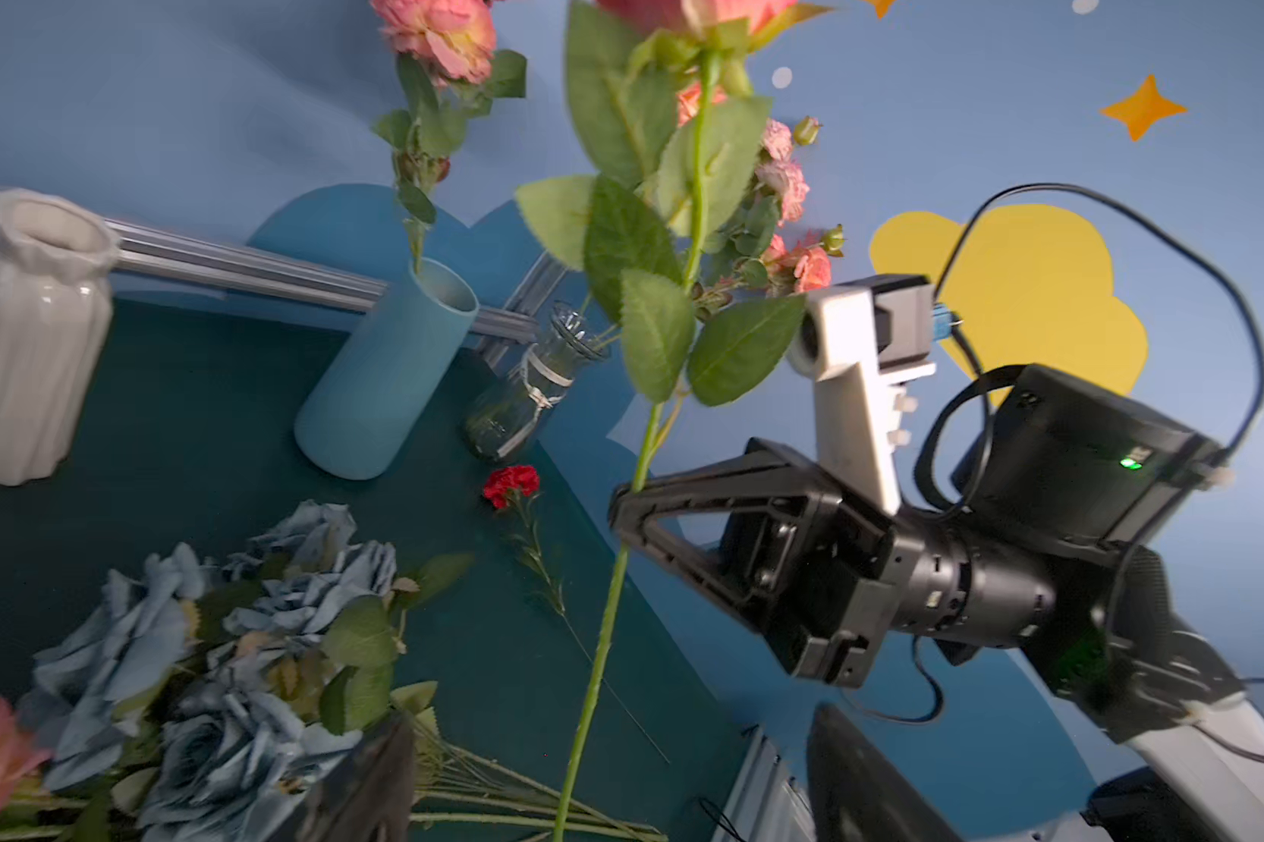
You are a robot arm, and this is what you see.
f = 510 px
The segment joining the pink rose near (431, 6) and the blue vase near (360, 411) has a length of 30 cm.
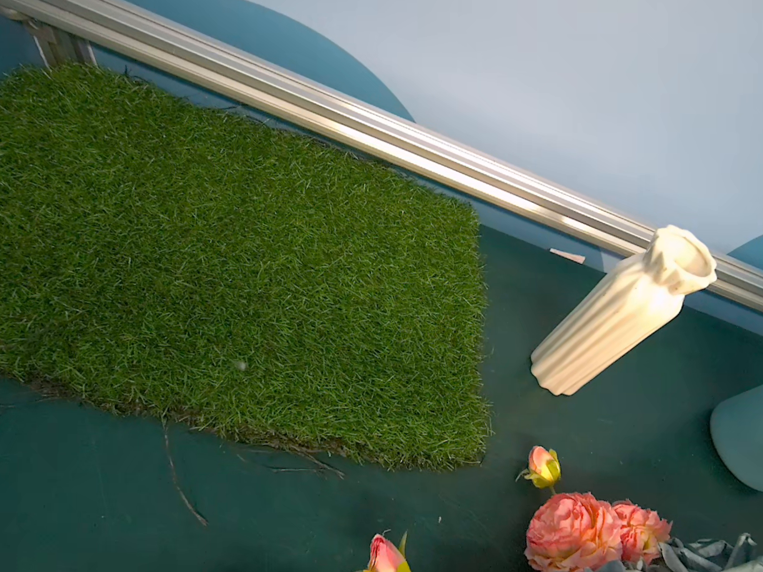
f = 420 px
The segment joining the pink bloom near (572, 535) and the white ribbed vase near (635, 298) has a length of 17 cm.
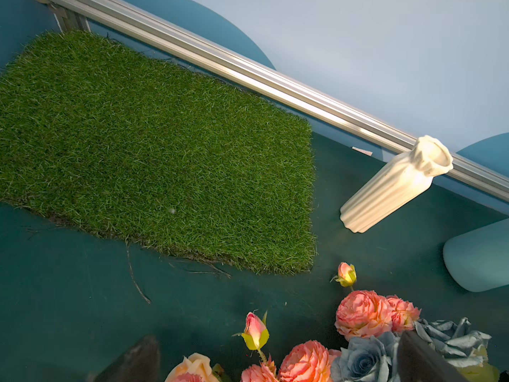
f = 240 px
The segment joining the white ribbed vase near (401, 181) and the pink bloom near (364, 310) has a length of 16 cm.
